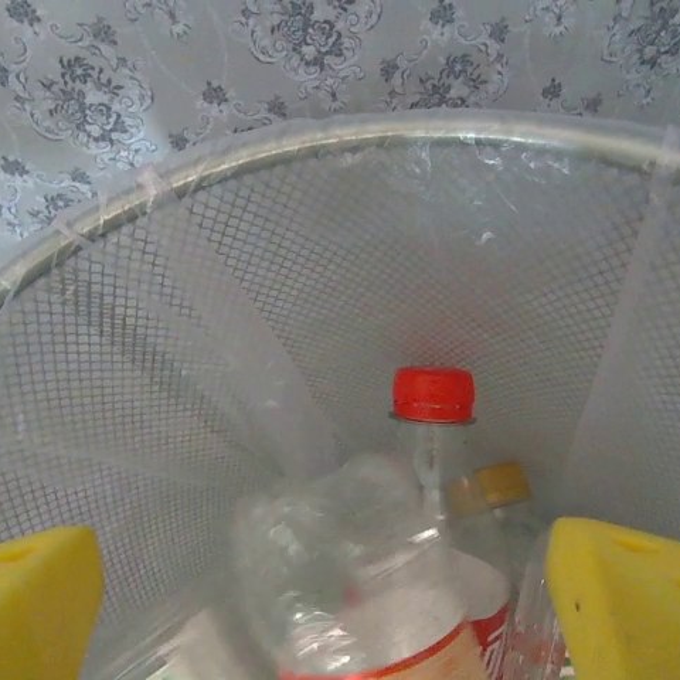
1. Nudging the red-labelled bottle at <434, 397> sideways with fingers on its right side in the camera's view: toward the gripper or away from the gripper?
toward the gripper
2. After flipping this image so left swaps with right, is the bin at <194, 343> on the right or left?
right
